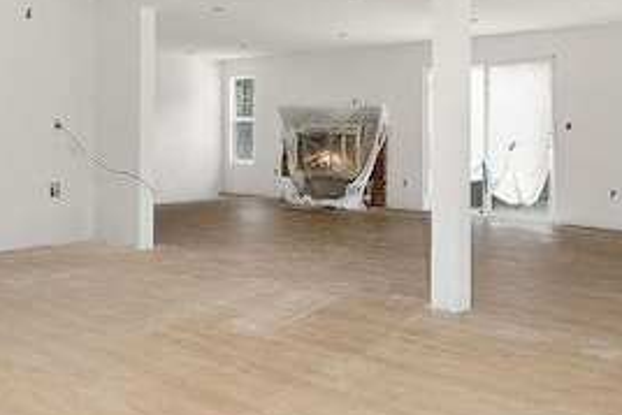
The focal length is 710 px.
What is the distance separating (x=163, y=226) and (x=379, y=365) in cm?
527

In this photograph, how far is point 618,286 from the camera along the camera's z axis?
5598 millimetres

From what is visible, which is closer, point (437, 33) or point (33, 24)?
point (437, 33)

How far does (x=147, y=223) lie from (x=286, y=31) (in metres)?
3.35

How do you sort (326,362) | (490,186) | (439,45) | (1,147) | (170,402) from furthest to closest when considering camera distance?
1. (490,186)
2. (1,147)
3. (439,45)
4. (326,362)
5. (170,402)

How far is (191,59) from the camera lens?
37.5 ft

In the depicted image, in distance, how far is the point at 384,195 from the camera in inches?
417

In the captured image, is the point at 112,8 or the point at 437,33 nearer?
the point at 437,33

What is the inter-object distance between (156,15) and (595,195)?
220 inches

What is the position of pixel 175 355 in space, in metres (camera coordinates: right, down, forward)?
(-0.70, 0.74, 3.65)

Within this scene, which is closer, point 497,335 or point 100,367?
point 100,367

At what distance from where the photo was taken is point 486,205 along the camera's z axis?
388 inches

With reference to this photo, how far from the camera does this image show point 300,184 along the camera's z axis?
10.9 m

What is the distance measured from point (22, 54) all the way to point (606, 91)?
6.60 metres

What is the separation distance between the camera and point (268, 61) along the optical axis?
37.6 ft

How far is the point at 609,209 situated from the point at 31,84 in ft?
21.9

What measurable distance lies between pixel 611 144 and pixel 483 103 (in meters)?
1.69

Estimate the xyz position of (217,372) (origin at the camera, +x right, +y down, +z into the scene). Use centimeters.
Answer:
(-46, 76, 344)

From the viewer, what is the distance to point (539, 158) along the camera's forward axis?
9.38 m

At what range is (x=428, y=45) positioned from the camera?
9780mm

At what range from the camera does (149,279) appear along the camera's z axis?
5433mm

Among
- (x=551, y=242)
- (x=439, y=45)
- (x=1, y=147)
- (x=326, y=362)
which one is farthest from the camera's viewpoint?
(x=551, y=242)

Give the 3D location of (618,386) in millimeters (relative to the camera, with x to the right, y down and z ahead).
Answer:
(1341, 769, 3426)
